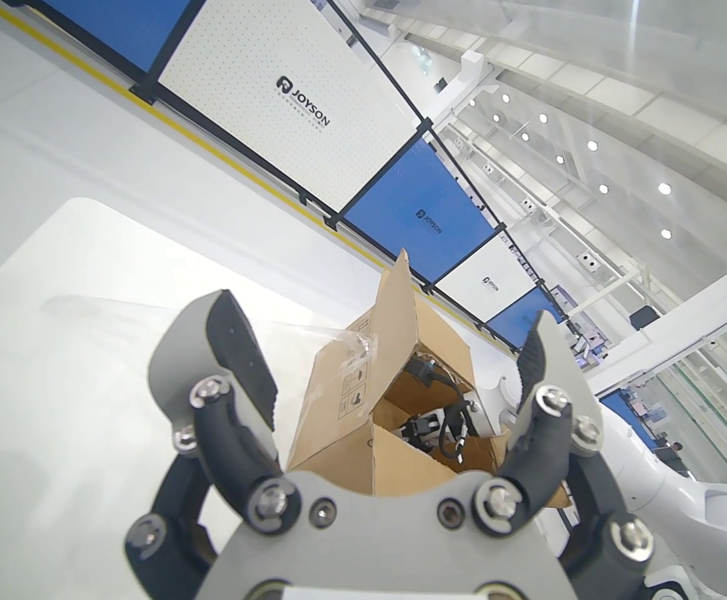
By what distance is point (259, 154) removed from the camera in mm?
2241

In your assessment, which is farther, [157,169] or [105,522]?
[157,169]

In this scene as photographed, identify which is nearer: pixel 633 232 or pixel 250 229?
pixel 250 229

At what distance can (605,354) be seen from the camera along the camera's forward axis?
6.042 metres

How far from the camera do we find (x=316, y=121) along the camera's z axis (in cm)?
214.2

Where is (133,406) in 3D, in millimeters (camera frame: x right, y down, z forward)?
(-246, 113, 334)

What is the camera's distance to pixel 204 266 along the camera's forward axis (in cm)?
52.8

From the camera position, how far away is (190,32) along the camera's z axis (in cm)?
168.3

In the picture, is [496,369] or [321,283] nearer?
[321,283]

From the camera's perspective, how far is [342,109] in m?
2.108

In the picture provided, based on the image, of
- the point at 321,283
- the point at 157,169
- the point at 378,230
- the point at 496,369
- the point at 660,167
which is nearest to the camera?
the point at 157,169

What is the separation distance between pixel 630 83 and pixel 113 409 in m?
10.798

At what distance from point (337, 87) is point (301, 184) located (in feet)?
2.416

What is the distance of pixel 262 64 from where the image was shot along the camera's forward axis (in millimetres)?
1853

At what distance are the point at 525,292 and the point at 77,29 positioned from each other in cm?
472.3

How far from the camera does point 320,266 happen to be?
215.0 cm

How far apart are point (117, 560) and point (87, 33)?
8.246ft

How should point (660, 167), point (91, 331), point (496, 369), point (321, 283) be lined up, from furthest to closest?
point (660, 167) → point (496, 369) → point (321, 283) → point (91, 331)

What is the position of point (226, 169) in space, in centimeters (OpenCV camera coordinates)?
(-90.2, -86.0, 204.6)

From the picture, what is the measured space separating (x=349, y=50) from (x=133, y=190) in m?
1.514

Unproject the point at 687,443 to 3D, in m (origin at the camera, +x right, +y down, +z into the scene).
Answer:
(7.520, 3.369, 6.007)

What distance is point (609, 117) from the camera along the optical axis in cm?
716.8

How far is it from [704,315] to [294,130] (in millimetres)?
7773
